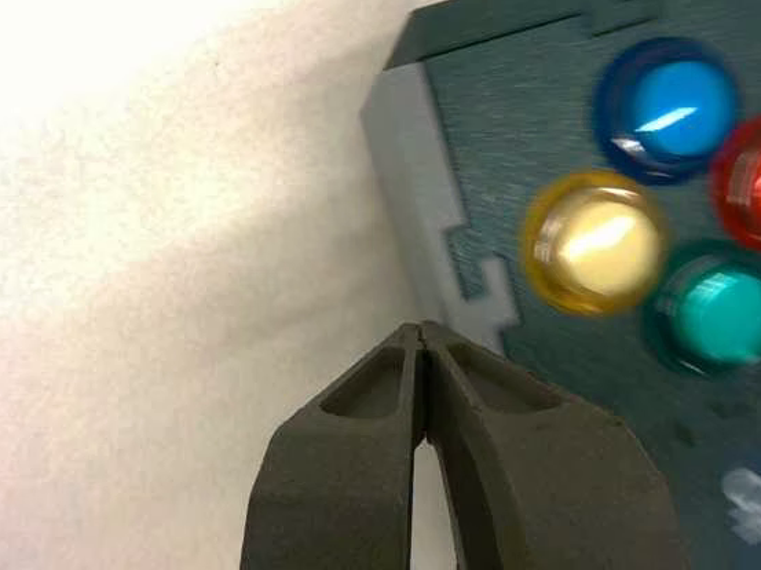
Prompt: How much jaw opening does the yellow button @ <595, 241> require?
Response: 3.4 cm

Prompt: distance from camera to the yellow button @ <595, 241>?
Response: 13.6 cm

